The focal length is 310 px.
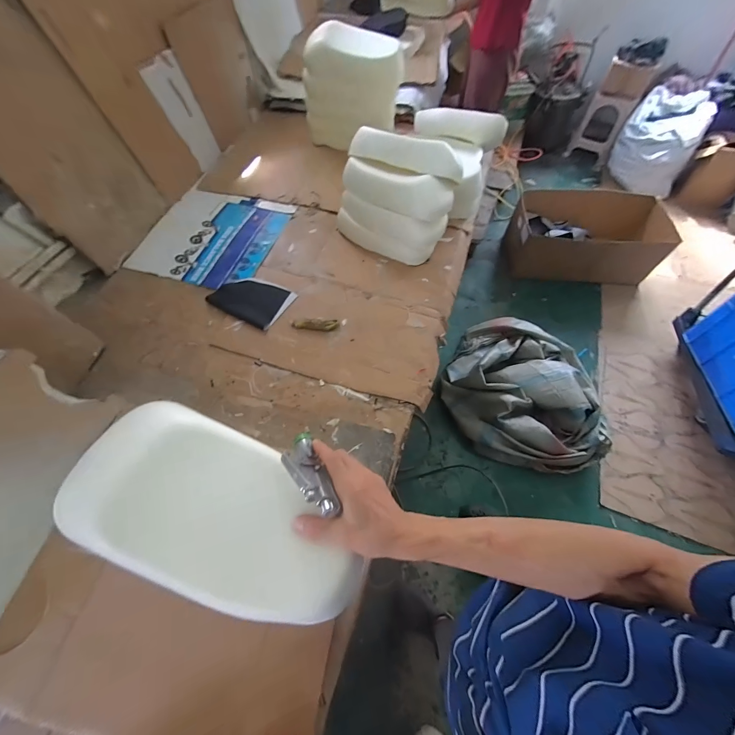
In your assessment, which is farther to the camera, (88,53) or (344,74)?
(344,74)

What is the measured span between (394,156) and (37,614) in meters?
1.389

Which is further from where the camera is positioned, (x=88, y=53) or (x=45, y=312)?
(x=88, y=53)

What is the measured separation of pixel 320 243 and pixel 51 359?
860 millimetres

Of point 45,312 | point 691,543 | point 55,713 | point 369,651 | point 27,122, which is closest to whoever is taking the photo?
point 55,713

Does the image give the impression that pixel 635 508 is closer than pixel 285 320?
No

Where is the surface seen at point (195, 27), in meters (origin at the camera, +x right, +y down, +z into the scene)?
(-0.666, -1.318, 1.209)

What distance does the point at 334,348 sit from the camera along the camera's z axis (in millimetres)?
947

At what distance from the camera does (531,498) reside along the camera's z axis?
4.548 feet

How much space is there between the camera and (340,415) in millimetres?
843

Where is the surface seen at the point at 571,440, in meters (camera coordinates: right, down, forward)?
(0.928, 0.334, 1.419)

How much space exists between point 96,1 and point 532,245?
2.080 metres

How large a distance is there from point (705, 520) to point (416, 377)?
1486mm

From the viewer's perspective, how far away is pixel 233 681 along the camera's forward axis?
55.4cm

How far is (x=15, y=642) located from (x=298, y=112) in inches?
86.58

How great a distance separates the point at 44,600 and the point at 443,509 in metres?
1.240

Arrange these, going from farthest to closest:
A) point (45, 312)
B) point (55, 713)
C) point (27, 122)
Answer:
point (27, 122) → point (45, 312) → point (55, 713)

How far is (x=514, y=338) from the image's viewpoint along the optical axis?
63.29 inches

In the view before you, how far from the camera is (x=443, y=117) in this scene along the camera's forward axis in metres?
1.283

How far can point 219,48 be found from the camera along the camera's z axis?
51.88 inches

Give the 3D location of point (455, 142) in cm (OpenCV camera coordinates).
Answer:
(36.0, -91.8, 127.2)

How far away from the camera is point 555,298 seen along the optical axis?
6.094ft

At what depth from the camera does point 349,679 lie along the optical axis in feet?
3.712
